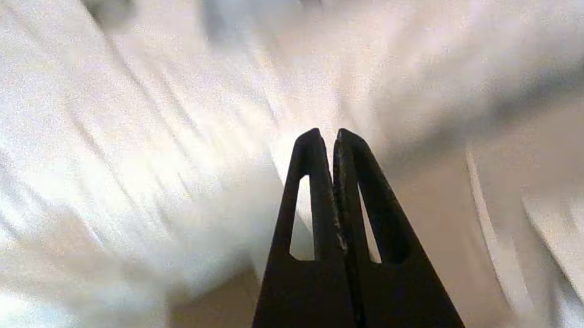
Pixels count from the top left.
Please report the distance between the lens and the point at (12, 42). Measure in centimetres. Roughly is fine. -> 50
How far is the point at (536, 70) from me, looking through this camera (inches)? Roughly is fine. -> 17
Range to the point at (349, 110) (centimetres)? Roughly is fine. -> 37
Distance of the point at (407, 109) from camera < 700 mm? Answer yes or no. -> yes
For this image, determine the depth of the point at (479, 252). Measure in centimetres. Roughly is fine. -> 38
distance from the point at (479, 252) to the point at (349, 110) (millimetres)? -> 188
